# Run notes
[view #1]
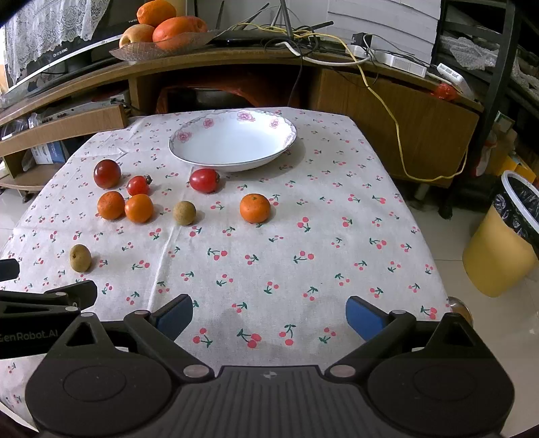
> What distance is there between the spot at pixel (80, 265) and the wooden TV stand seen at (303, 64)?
Approx. 503 mm
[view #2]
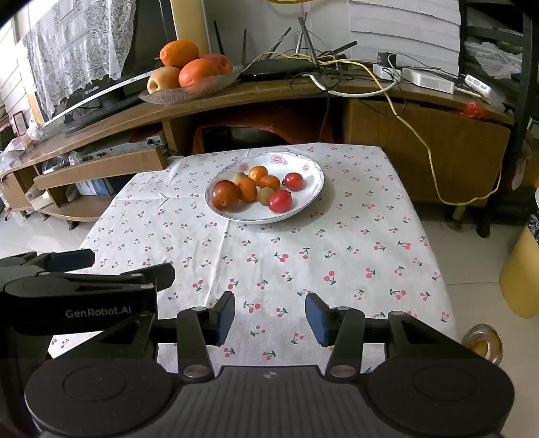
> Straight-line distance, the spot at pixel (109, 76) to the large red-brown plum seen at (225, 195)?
Approx. 612 mm
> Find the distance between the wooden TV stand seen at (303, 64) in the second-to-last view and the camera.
Approx. 412 mm
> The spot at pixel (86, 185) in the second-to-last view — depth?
Approx. 305 mm
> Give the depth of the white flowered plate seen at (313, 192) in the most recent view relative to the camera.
Approx. 350 mm
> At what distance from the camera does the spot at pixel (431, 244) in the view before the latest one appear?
Approx. 611 mm
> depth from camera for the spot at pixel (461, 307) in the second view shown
Approx. 464 mm
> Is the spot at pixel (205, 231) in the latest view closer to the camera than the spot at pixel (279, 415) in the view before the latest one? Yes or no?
No
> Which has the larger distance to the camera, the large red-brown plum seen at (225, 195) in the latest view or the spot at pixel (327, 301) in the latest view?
The large red-brown plum seen at (225, 195) in the latest view
